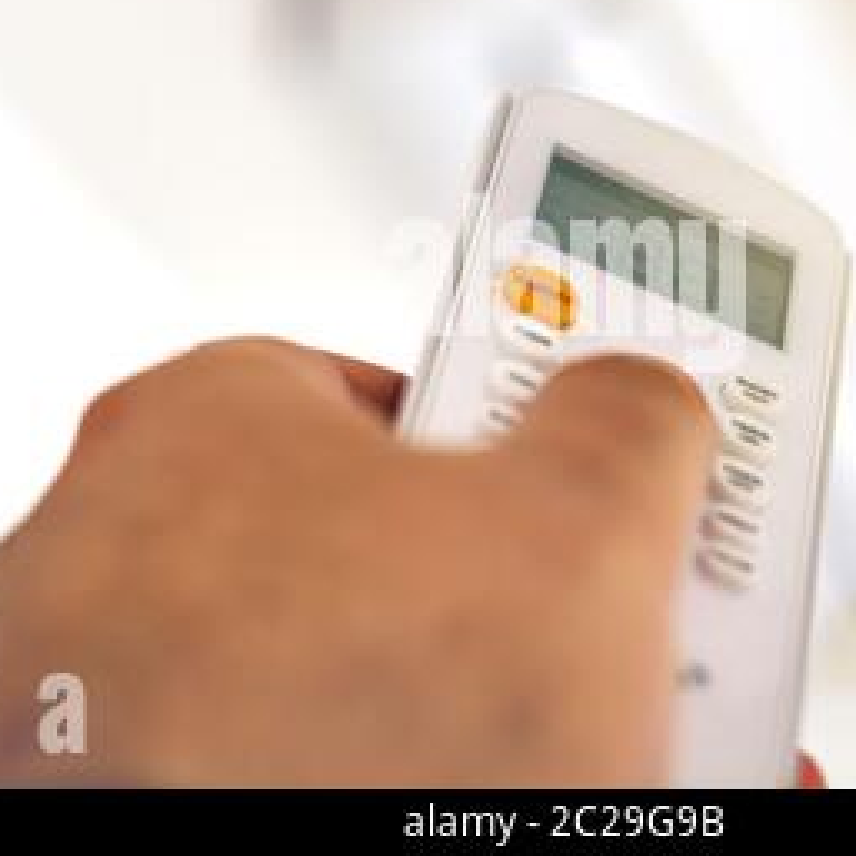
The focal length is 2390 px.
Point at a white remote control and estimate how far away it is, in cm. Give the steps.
Location: (694, 308)
Edge pixels: (561, 94), (794, 767)
Size in the image = √((794 - 561)² + (767 - 94)²) = 712 px
Real size ≈ 11.3 cm
Distance = focal length × real size / size in the image = 2390 × 11.3 / 712 = 37.9 cm
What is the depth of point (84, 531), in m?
0.290
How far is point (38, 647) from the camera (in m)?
0.279
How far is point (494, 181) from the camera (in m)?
0.384
